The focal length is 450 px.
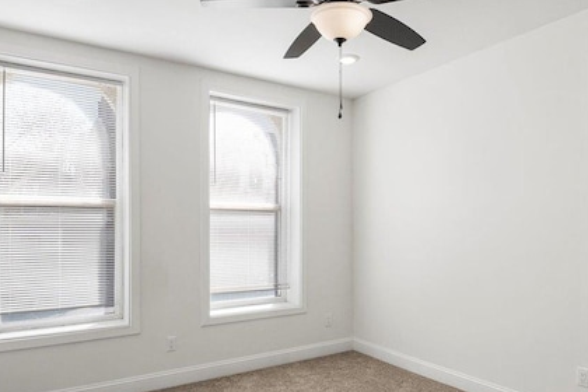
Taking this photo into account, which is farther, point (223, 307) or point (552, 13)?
point (223, 307)

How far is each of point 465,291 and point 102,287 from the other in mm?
2906

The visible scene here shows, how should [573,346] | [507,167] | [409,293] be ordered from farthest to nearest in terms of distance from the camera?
[409,293]
[507,167]
[573,346]

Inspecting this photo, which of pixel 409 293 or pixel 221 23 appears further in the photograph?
pixel 409 293

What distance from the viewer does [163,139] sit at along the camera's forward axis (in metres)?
3.75

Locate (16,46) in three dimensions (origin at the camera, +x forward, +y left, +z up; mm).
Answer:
(3239, 1924, 1019)

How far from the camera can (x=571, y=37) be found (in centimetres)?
297

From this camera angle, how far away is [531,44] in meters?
3.21

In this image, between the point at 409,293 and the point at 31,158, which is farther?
the point at 409,293

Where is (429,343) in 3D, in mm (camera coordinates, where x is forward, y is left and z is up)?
(3798, -1182, -1296)

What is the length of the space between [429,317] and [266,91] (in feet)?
8.35

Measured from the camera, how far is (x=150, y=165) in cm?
368

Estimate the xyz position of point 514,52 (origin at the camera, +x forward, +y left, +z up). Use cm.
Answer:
(332, -159, 102)

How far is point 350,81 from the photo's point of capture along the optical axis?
4.30 metres

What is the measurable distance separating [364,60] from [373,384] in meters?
2.67

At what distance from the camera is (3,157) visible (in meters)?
3.24

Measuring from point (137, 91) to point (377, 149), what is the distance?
7.44 feet

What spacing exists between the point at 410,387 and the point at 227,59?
10.1 feet

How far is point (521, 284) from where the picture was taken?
3154 millimetres

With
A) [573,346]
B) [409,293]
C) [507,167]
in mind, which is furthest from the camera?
[409,293]

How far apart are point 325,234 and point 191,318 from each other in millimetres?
1609

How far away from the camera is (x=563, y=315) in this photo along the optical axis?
2.88 metres

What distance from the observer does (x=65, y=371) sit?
319 cm
